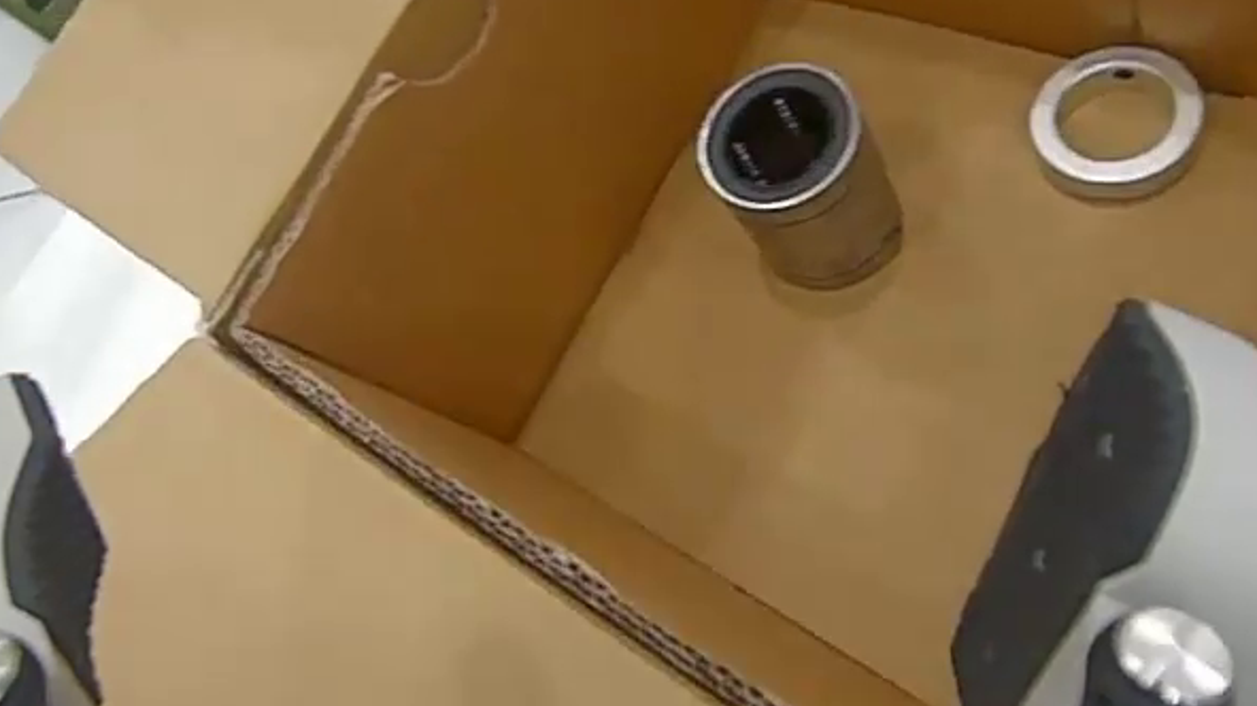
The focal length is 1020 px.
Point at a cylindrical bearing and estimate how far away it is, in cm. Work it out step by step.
Position in the image: (785, 149)
Endpoints: (748, 78), (850, 281)
Size in pixels = sqrt((850 - 748)^2 + (281 - 78)^2) = 227 px
Real size: about 7.8 cm
Depth = focal length * real size / size in pixels = 1020 * 7.8 / 227 = 35.0 cm
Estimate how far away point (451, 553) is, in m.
0.213
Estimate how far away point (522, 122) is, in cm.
34.0
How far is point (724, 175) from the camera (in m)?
0.316
